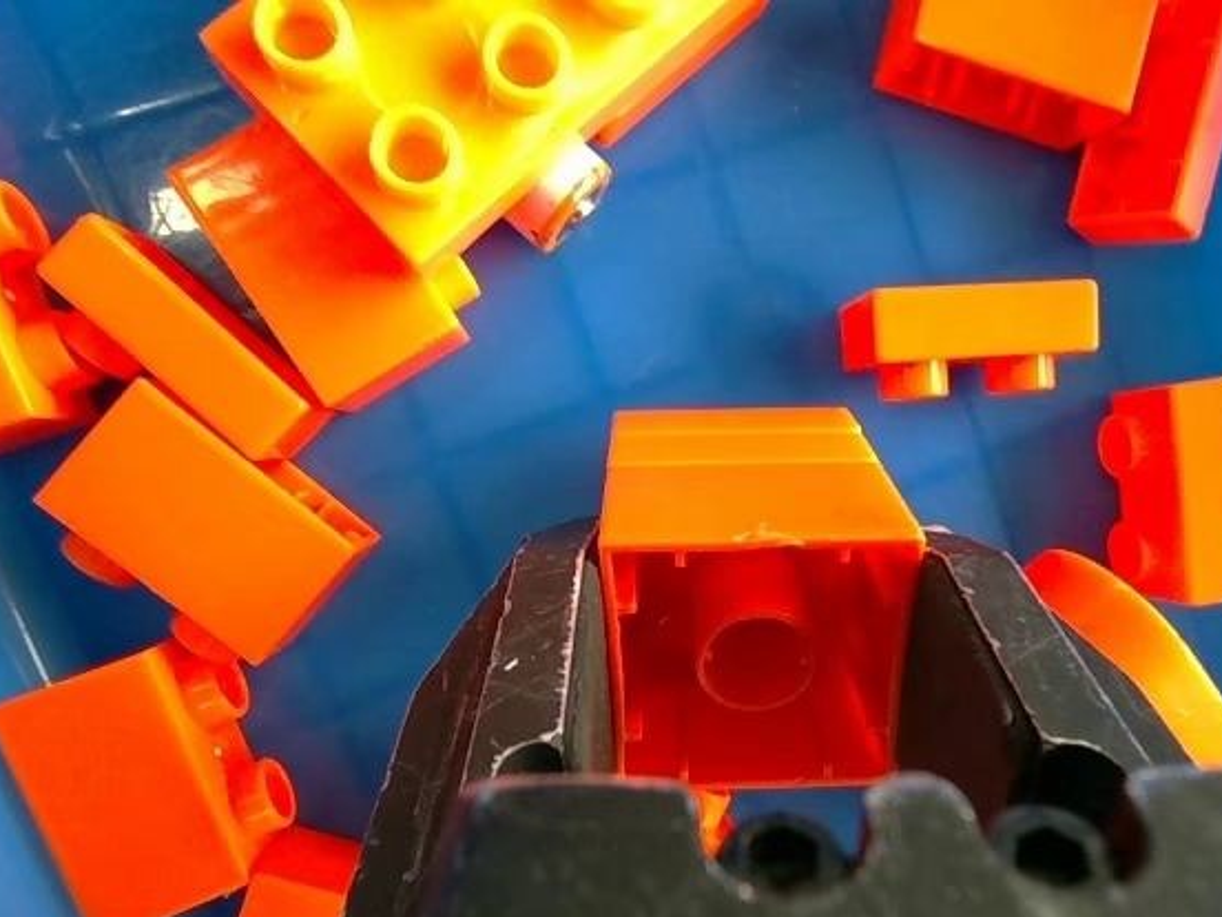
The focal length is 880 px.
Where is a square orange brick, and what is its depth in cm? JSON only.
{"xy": [756, 563], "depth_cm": 9.2}
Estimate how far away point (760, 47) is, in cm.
12.7
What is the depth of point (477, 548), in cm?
13.0
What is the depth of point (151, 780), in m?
0.108
